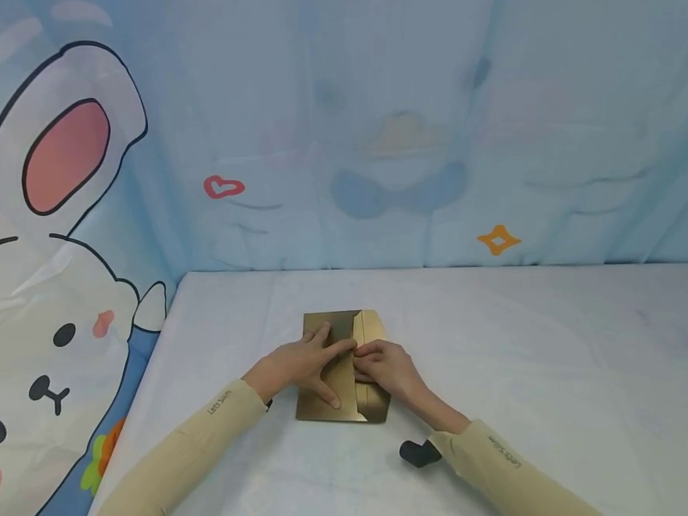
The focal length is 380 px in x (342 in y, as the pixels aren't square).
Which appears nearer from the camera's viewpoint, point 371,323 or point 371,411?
point 371,411

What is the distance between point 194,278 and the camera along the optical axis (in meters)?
0.837

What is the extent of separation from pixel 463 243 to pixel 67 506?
0.794 metres

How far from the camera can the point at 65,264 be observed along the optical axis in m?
0.465

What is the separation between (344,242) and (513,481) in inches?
18.41

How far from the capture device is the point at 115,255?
1.861 feet

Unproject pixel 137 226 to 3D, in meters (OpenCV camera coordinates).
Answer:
(-0.371, -0.064, 0.641)

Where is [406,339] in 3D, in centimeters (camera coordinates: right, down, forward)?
(11.0, 16.5, 73.2)

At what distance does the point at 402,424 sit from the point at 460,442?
13.6 centimetres

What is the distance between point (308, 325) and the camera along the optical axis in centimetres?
73.6

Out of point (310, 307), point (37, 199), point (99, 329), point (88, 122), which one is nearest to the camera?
point (37, 199)

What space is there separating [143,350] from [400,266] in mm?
548

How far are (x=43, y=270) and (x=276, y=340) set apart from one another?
1.338ft

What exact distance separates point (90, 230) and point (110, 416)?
13.43 inches

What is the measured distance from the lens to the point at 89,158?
1.579 ft

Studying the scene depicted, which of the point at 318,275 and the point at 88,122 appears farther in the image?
the point at 318,275

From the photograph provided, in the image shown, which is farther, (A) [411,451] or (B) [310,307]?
(B) [310,307]

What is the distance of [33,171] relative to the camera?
0.425 meters

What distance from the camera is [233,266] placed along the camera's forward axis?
2.761ft

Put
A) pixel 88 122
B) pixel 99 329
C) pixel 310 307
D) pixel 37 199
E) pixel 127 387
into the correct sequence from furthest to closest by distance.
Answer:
pixel 310 307 → pixel 127 387 → pixel 99 329 → pixel 88 122 → pixel 37 199

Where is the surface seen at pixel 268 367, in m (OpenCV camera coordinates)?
(-0.104, 0.170, 0.525)

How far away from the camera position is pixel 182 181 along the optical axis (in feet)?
2.034

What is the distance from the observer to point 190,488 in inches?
15.87
